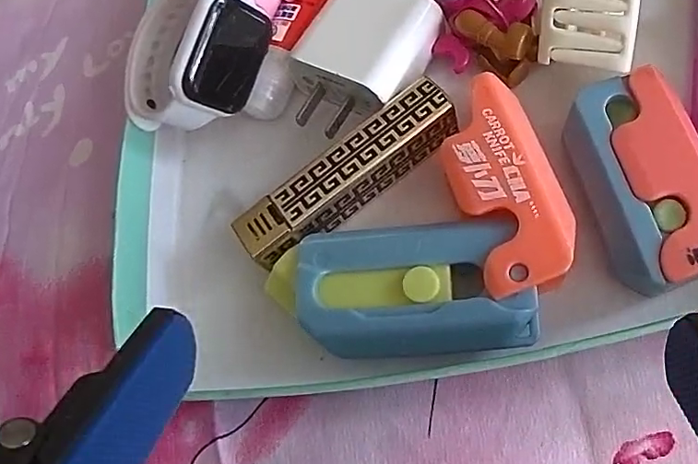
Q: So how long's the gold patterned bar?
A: Roughly 79 millimetres
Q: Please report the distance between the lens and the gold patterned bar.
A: Roughly 176 millimetres
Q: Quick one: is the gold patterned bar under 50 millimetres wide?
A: Yes
